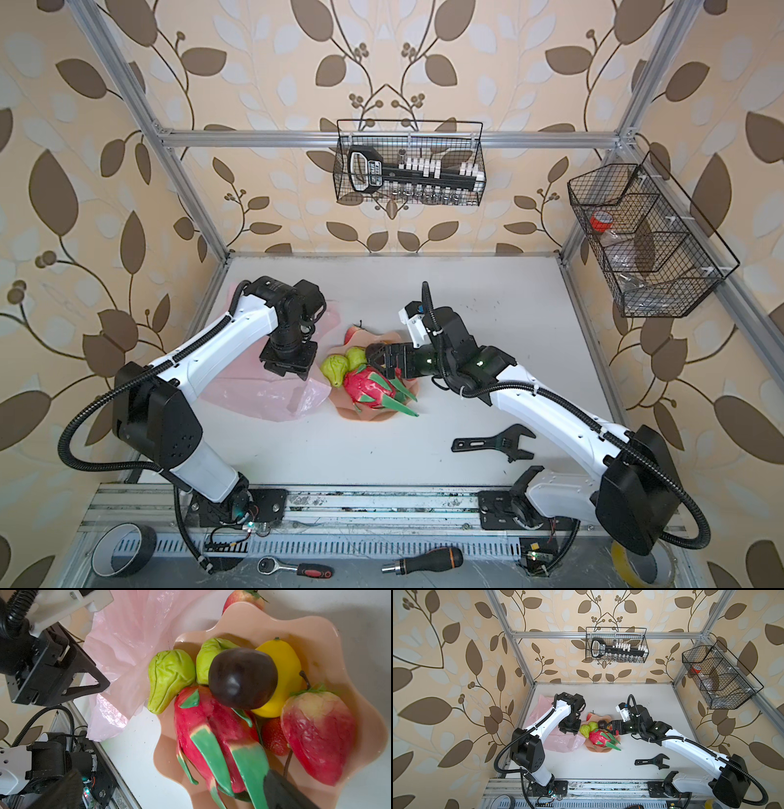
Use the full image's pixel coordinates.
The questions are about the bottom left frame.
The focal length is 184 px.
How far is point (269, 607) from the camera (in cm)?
27.8
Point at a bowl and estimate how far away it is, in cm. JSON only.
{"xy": [326, 646], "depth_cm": 17.9}
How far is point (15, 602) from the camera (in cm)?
14.5
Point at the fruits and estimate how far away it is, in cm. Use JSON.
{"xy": [242, 678], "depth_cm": 16.2}
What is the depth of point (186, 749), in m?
0.21
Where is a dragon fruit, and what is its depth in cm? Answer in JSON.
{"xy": [211, 729], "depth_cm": 18.7}
